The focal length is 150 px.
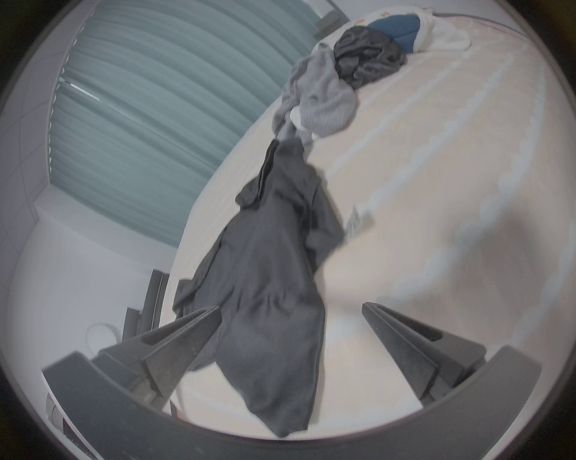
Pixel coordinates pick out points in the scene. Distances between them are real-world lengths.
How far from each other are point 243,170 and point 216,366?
1.679ft

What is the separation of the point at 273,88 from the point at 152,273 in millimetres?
2678

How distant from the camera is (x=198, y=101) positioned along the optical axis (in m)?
0.953

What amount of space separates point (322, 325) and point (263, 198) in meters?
0.208

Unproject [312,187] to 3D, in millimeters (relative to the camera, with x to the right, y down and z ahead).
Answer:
(29, -50, 176)

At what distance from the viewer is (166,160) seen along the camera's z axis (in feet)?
4.086

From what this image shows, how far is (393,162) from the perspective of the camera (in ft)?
0.421

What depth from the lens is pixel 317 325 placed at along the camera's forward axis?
0.114 m

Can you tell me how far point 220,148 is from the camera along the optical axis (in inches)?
51.91

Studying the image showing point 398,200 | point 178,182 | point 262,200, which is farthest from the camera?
point 178,182

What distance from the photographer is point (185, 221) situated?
6.218ft

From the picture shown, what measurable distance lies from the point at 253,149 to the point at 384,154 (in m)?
0.489

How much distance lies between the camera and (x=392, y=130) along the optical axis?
0.457 ft

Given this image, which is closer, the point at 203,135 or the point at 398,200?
the point at 398,200

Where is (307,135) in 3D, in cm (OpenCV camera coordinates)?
(3.5, -16.6, 24.5)

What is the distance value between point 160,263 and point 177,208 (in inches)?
38.11

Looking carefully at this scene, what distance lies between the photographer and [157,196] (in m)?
1.504

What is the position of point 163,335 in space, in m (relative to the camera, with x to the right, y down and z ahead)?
(-0.053, 0.045, 0.047)

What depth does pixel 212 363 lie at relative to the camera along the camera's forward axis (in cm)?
19.1

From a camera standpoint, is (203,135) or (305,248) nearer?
(305,248)

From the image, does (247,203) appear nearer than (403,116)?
No

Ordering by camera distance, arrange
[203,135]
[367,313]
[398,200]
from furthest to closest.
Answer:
[203,135], [398,200], [367,313]

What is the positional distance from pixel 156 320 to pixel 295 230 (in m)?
2.430
